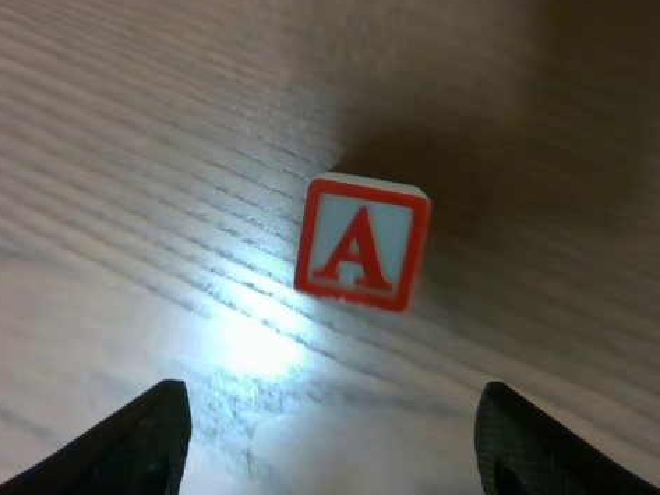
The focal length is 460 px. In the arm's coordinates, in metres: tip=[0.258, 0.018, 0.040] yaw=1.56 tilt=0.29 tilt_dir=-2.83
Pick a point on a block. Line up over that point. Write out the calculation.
Block: at (367, 215)
Going straight down, the gripper lands at: (341, 323)
Gap right in the picture ≈ 0.008 m
Gap up in the picture ≈ 0.038 m
Picture right, in the arm's axes = (cos(yaw), sin(yaw)) = (cos(1.56), sin(1.56)) = (0.011, 1.000)
Picture up, in the arm's axes = (-sin(yaw), cos(yaw)) = (-1.000, 0.011)
Move = gap right * picture right + gap up * picture up = 0.008 * (0.011, 1.000) + 0.038 * (-1.000, 0.011) = (-0.038, 0.008) m
Target = tip + move = (0.258, 0.018) + (-0.038, 0.008) = (0.220, 0.026) m
Distance to move = sqrt((-0.038)^2 + 0.008^2) = 0.039 m
Lined up before moving (within 0.02 m)? 0.039 >= 0.02, so no
